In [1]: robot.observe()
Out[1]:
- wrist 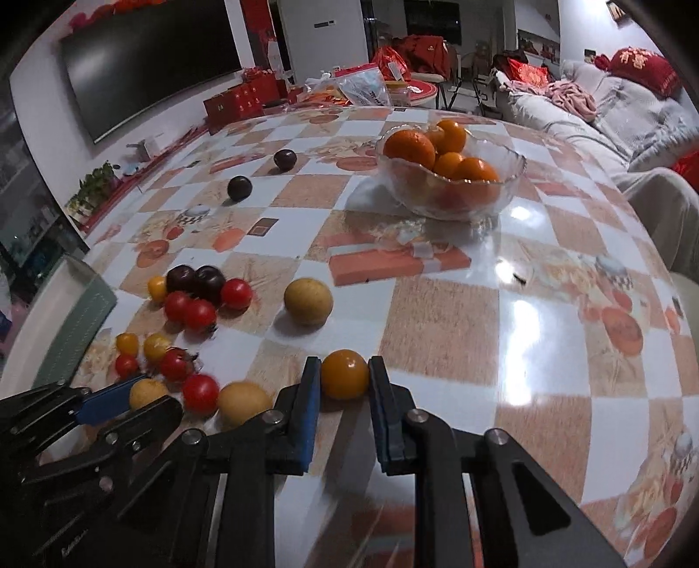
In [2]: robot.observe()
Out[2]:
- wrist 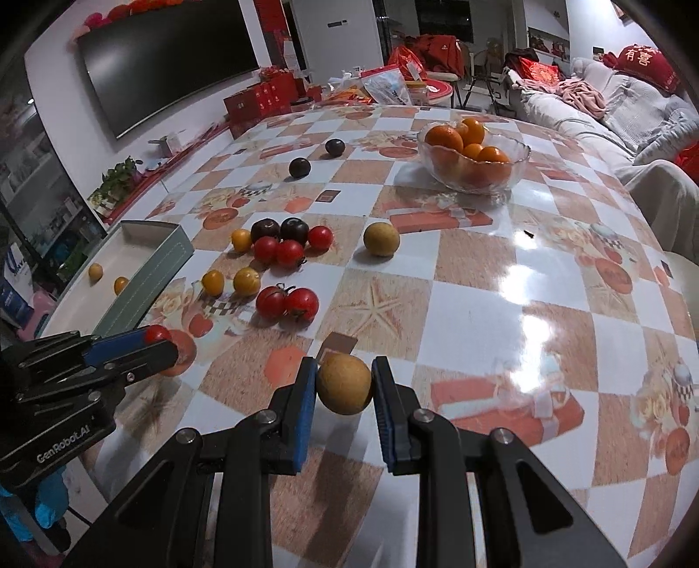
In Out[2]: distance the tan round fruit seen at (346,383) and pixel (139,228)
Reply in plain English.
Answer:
Around 0.371 m, point to point.
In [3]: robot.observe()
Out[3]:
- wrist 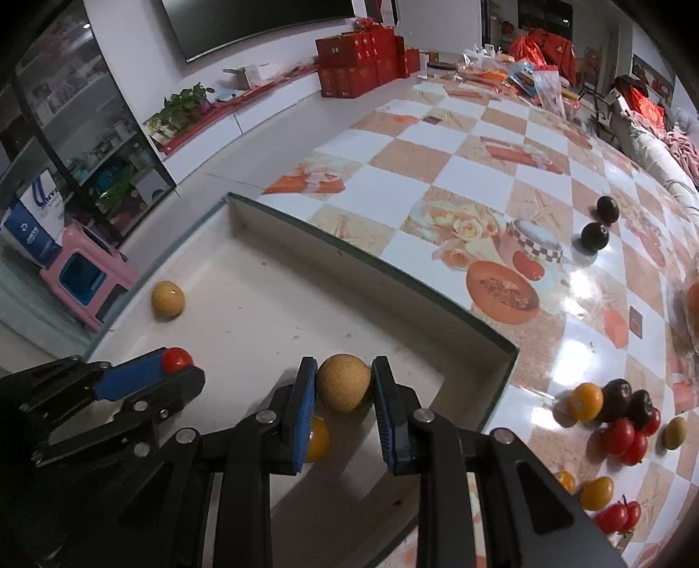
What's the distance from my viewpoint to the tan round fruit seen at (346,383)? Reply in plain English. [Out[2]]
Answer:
It's 0.100 m away.
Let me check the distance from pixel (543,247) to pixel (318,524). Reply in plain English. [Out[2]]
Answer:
My estimate is 0.258 m.
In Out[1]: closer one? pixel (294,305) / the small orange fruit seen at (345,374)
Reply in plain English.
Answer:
I'd say the small orange fruit seen at (345,374).
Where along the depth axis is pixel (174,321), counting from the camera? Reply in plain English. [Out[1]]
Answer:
Somewhere near 0.157 m.
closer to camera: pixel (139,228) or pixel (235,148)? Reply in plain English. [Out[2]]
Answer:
It looks like pixel (139,228) is nearer.
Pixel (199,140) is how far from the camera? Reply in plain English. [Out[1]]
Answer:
The camera is 1.746 m from pixel (199,140).
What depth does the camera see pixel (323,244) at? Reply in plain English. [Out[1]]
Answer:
About 0.193 m from the camera.
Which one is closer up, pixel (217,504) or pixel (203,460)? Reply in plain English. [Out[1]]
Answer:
The nearer one is pixel (203,460).
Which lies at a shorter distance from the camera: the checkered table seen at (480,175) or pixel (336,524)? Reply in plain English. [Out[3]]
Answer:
That would be pixel (336,524).
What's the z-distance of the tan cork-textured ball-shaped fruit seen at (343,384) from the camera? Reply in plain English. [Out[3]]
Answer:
The camera is 0.103 m from the tan cork-textured ball-shaped fruit seen at (343,384).
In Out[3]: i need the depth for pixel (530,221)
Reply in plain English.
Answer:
0.170 m or so.
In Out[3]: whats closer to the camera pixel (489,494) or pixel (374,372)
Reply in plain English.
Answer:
Pretty sure it's pixel (489,494).
